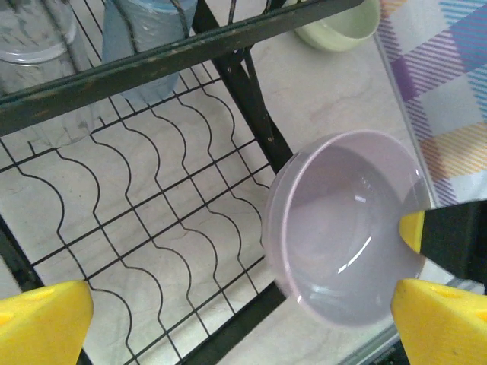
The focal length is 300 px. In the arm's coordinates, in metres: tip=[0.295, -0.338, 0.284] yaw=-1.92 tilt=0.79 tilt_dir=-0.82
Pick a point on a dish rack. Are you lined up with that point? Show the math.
Dish rack: pixel (144, 209)
Where the gripper would land, going straight down: (139, 266)
Error right in the image ≈ 0.002 m
Error up in the image ≈ 0.062 m
Image right, in the arm's axes = (cos(yaw), sin(yaw)) = (cos(-1.92), sin(-1.92)) = (-0.342, -0.940)
Image up, in the arm's axes = (-sin(yaw), cos(yaw)) = (0.940, -0.342)
Move = error right * image right + error up * image up = 0.002 * (-0.342, -0.940) + 0.062 * (0.940, -0.342) = (0.058, -0.023) m
New position = tip + move = (0.295, -0.338) + (0.058, -0.023) = (0.353, -0.361) m
Length of the move = sqrt(0.058^2 + (-0.023)^2) = 0.062 m
Lined up (within 0.02 m)? 0.062 >= 0.02, so no
